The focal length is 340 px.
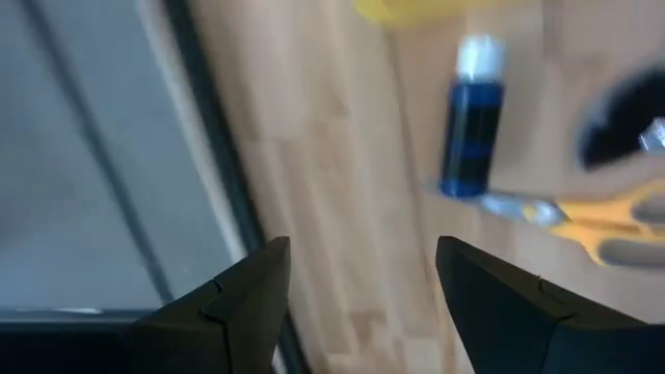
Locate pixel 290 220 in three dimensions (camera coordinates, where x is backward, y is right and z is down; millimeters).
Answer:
(-300, -40, 27)

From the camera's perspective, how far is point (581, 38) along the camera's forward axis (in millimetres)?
202

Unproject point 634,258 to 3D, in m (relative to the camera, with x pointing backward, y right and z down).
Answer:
(-0.241, 0.217, 0.049)

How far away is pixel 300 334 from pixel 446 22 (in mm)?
312

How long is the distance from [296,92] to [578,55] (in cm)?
18.6

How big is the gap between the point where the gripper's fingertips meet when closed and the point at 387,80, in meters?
0.161

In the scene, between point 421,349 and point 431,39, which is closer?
point 431,39

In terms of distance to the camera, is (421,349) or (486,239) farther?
(421,349)

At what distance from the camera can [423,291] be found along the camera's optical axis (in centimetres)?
29.8

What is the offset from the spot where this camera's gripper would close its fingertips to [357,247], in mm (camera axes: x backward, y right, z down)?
(-186, 9, 31)

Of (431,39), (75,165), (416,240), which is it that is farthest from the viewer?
(75,165)

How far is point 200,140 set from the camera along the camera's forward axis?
0.276m

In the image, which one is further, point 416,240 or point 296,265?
point 296,265

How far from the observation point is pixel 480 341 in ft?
0.269

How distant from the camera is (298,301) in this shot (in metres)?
0.335

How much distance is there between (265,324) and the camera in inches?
3.09

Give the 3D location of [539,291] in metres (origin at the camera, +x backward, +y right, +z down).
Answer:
(-0.069, 0.042, 0.021)

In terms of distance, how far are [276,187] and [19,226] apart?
33.7 cm

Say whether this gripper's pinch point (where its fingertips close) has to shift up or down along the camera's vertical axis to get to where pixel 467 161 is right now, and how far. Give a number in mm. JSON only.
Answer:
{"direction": "up", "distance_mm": 38}

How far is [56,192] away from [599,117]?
49.0 centimetres

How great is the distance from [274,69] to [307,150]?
6.5 cm

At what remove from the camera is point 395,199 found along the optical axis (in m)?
0.270

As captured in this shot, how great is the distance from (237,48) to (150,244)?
9.00 inches

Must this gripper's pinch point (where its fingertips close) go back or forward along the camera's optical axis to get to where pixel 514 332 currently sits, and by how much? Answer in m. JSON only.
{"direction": "back", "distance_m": 0.041}

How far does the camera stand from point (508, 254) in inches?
10.48

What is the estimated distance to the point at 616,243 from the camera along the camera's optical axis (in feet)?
0.784

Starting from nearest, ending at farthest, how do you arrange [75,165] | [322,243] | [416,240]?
[416,240]
[322,243]
[75,165]
